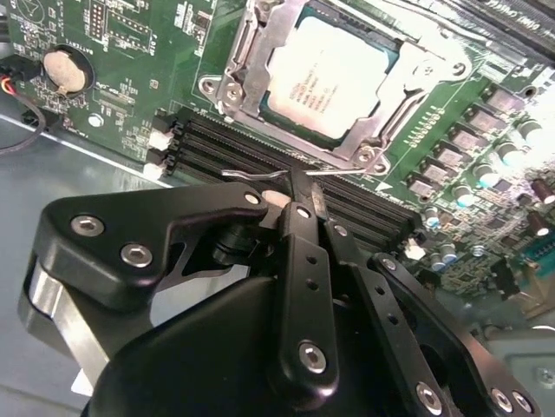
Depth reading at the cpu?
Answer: 5.7 in
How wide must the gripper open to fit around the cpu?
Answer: 1.8 in
